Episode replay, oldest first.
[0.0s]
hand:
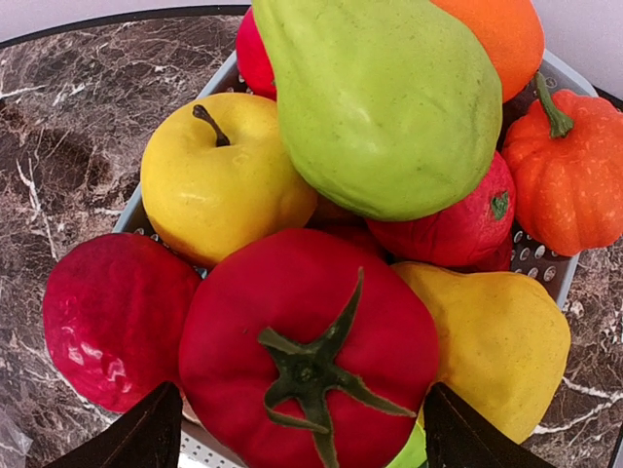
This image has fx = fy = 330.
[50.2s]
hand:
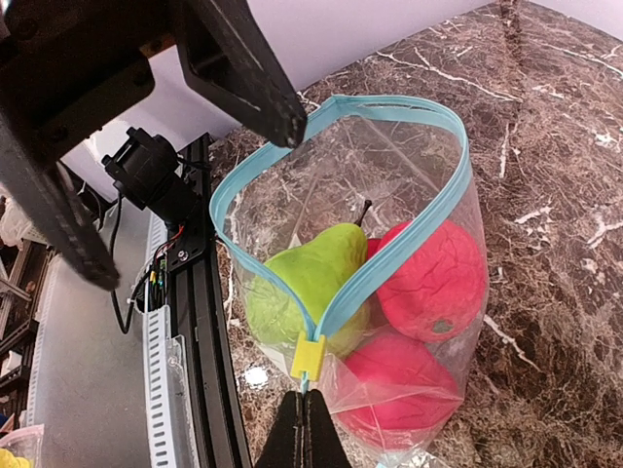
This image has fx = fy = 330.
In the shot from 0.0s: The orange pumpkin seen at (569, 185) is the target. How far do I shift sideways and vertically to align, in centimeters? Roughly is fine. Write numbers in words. eleven centimetres right, then six centimetres up
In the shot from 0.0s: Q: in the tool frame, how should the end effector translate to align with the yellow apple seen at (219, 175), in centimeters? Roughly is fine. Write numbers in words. three centimetres left, then six centimetres up
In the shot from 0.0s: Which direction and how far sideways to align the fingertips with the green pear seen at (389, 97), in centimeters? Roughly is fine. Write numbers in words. two centimetres right
